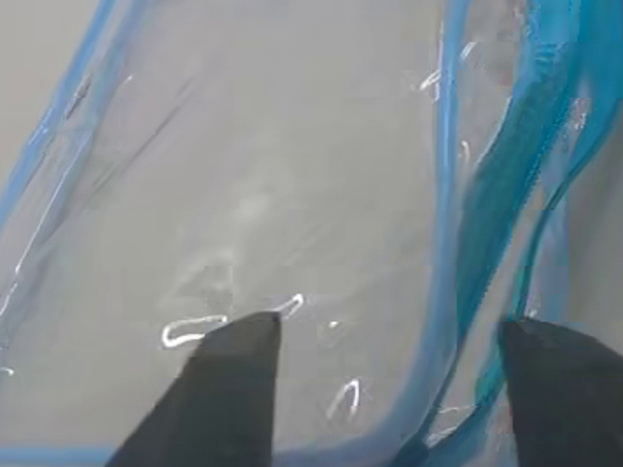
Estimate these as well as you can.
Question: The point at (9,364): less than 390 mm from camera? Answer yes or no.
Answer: Yes.

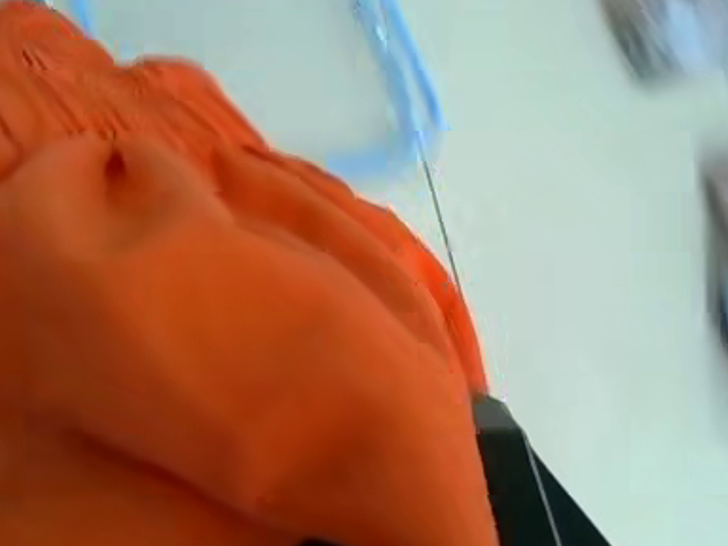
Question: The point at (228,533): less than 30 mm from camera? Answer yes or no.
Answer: No.

